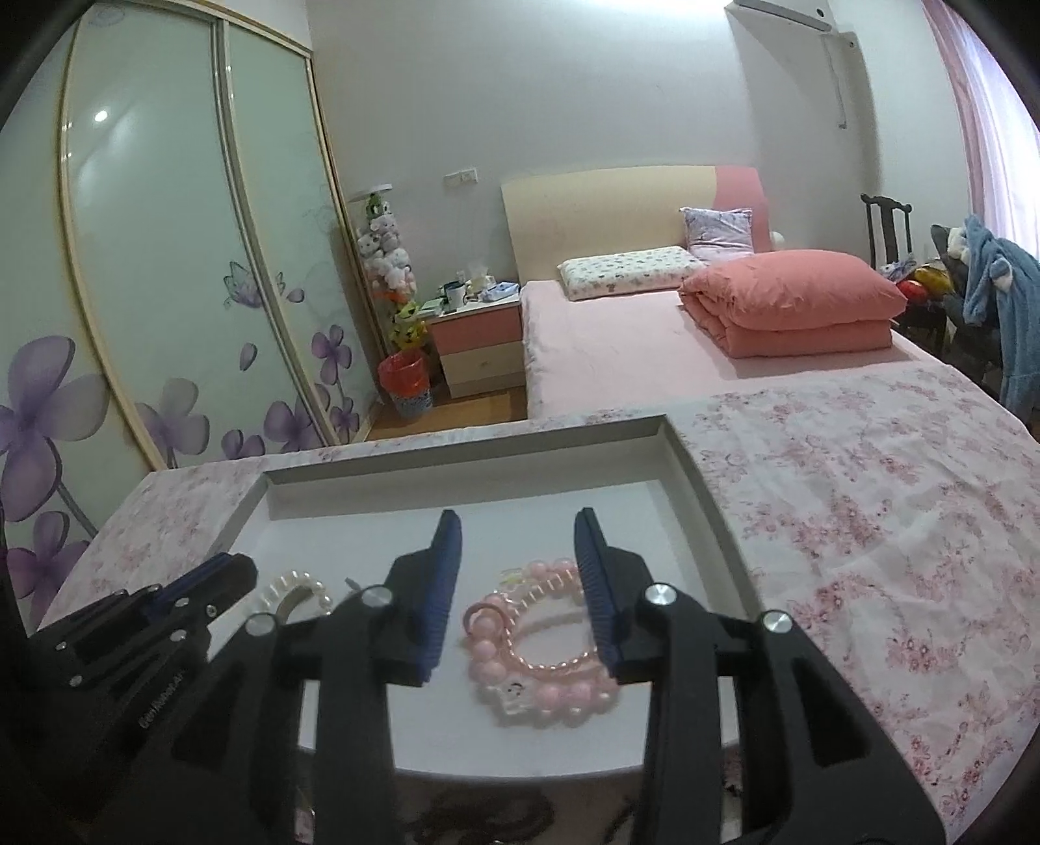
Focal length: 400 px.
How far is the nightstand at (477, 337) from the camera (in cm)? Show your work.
Physical size ≈ 46.4 cm
Edge pixels: (471, 302), (487, 391)
Size in the image = sqrt((487 - 471)^2 + (391 - 302)^2) = 90 px
Depth = focal length * physical size / size in the image = 400 * 46.4 / 90 = 206.2 cm
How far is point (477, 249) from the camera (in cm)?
201.1
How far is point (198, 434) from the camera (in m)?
0.900
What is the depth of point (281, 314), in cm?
132.2
